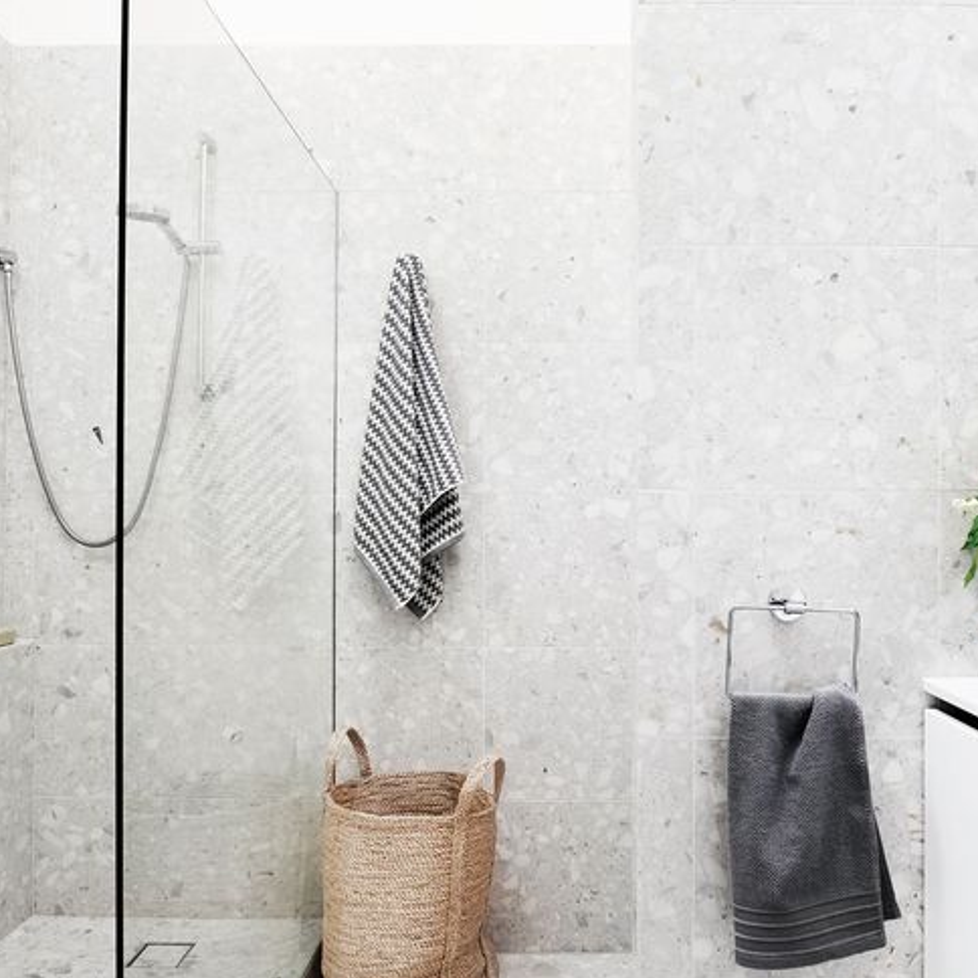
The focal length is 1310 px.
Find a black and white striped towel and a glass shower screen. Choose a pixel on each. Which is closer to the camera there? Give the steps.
Black and white striped towel: pixel (409, 453), depth ≈ 288.1 cm
Glass shower screen: pixel (217, 574), depth ≈ 218.0 cm
Depths: 218.0 < 288.1
Closer: glass shower screen
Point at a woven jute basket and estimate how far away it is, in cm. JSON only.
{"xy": [409, 900], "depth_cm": 261.7}
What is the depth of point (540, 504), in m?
3.007
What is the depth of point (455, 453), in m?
2.930
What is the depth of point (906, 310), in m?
2.074
